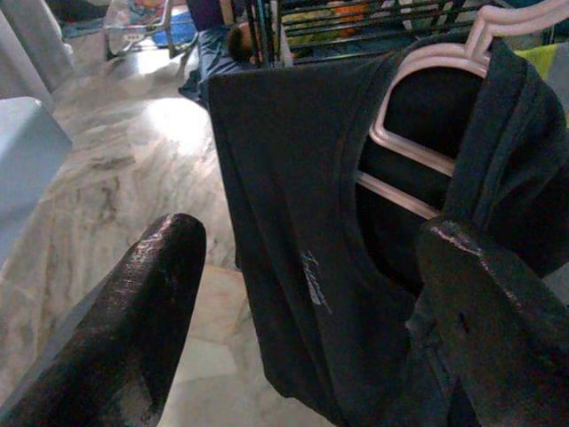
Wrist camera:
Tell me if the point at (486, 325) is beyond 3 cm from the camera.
yes
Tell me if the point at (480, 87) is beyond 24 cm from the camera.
no
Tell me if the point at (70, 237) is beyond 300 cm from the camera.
no
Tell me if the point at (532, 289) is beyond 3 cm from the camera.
yes
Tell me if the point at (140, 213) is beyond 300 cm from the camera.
no
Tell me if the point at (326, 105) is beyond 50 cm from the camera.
no
